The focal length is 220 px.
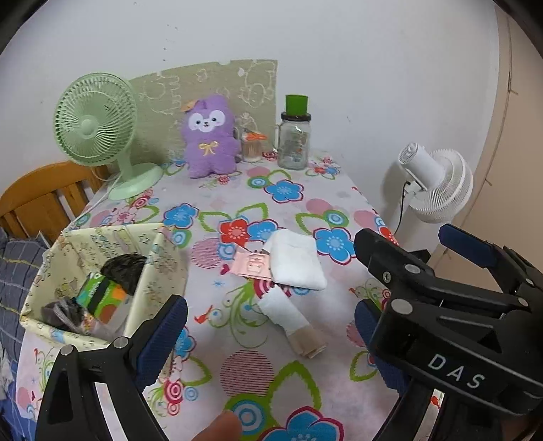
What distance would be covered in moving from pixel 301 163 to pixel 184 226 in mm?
317

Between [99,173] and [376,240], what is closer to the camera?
[376,240]

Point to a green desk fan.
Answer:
(97, 120)

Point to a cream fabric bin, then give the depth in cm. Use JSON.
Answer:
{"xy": [161, 266], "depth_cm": 20.3}

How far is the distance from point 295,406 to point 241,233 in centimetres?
26.8

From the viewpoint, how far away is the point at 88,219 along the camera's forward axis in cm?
39.1

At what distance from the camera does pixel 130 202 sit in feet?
1.443

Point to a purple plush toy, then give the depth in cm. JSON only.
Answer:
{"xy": [210, 138], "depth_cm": 47.7}

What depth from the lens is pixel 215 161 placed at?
49.5cm

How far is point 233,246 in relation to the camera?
0.335m

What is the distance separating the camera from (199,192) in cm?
46.0

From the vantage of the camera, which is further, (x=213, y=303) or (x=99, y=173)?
(x=99, y=173)

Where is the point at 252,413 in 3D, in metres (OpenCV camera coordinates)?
(-0.018, 0.191, 0.153)

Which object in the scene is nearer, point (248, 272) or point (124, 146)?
point (248, 272)

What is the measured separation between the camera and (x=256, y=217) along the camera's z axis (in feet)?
1.280

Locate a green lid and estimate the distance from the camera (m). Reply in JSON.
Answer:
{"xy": [297, 105], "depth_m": 0.447}

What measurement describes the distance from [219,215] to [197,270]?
0.422 feet

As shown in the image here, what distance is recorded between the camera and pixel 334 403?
15.9 centimetres

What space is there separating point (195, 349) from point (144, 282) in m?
0.102

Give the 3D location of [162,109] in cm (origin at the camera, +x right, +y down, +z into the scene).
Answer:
(-30.6, -32.1, 50.7)

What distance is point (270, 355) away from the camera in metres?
0.206
